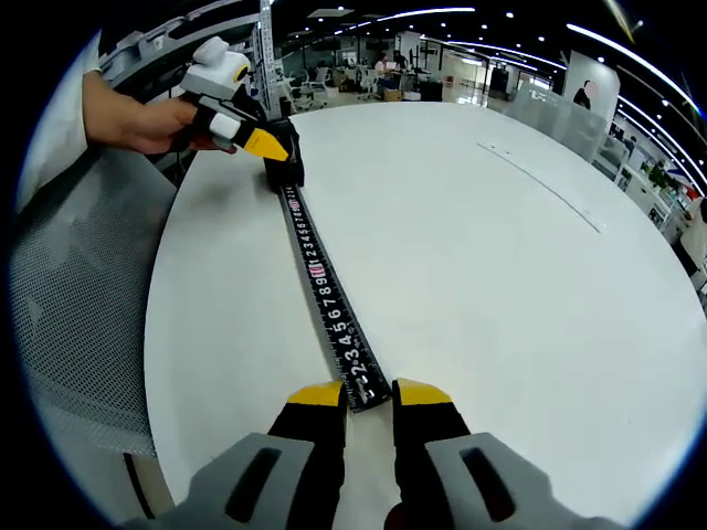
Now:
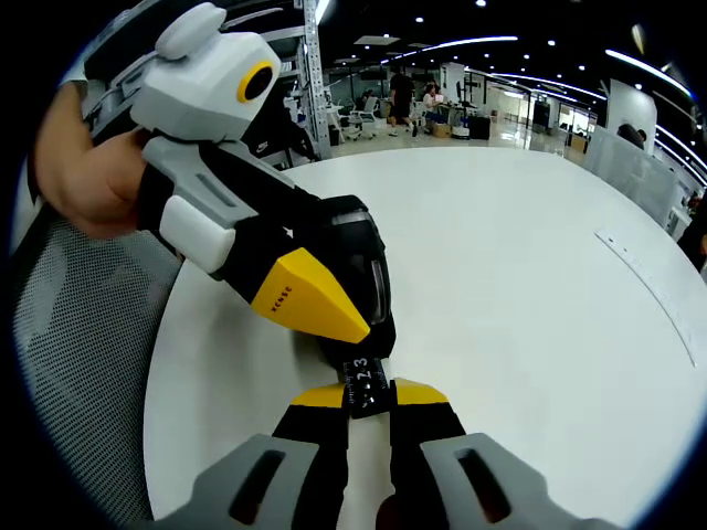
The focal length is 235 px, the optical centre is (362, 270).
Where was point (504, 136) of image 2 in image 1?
[460, 101]
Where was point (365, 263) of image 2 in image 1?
[286, 137]
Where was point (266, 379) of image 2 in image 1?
[241, 209]
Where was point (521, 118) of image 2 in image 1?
[478, 84]
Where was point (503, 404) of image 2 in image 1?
[364, 201]
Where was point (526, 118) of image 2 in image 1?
[483, 84]
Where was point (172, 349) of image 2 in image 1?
[180, 221]
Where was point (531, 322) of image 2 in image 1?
[392, 175]
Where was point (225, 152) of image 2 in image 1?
[227, 105]
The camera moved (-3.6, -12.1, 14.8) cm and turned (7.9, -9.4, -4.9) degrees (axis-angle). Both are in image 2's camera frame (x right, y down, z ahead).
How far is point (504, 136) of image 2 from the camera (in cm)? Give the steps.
In image 1: (460, 101)
Lens distortion: too large to triangulate
Estimated depth ≈ 371.7 cm
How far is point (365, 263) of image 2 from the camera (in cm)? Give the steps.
In image 1: (286, 137)
Lens distortion: too large to triangulate
Estimated depth ≈ 10.8 cm
